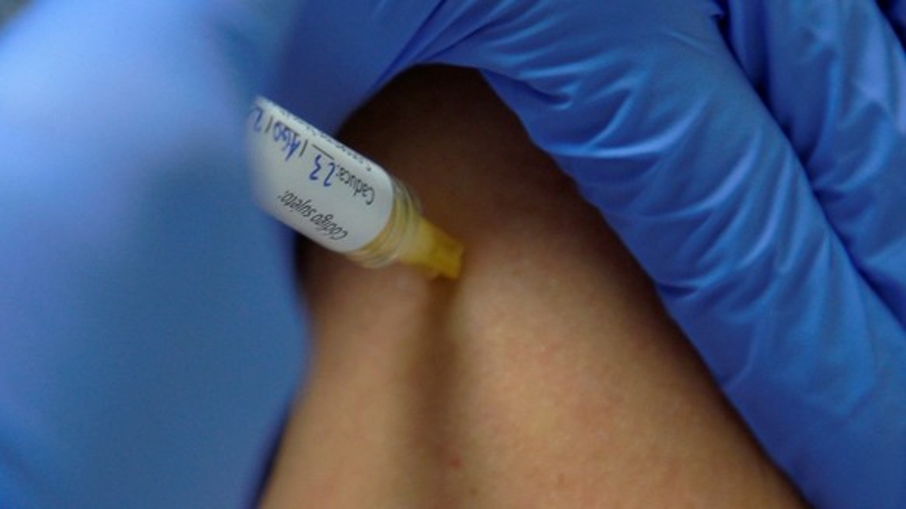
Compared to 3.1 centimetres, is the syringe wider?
Nope
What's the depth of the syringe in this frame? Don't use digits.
Twenty-one centimetres
